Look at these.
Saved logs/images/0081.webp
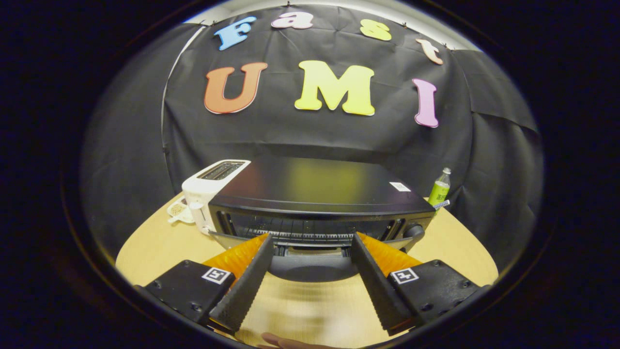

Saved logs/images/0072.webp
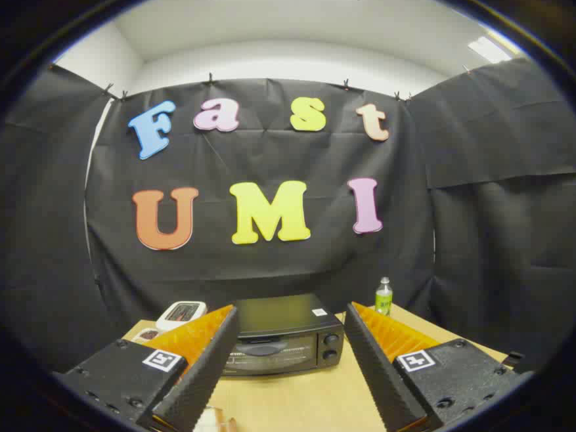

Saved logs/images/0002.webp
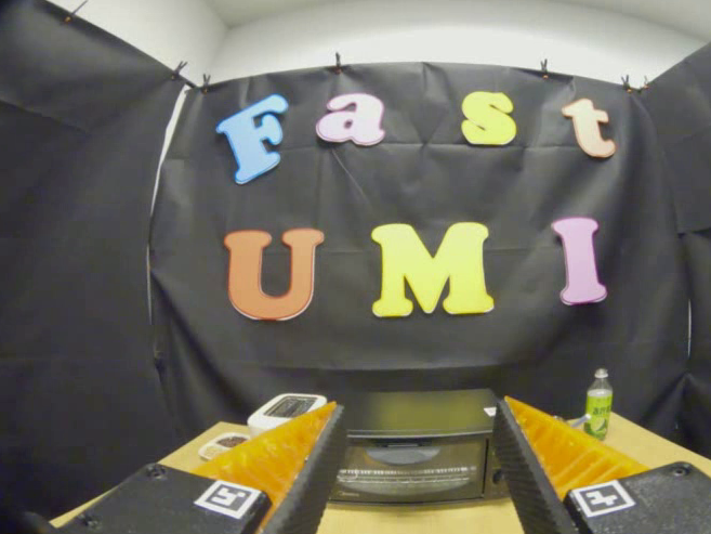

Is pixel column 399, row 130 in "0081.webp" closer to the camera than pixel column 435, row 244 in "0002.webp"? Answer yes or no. Yes
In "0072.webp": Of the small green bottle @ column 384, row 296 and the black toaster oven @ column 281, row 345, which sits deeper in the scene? small green bottle
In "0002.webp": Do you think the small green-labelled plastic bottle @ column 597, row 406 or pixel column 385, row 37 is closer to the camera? small green-labelled plastic bottle @ column 597, row 406
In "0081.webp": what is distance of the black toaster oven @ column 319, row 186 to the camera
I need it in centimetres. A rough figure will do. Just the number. 22
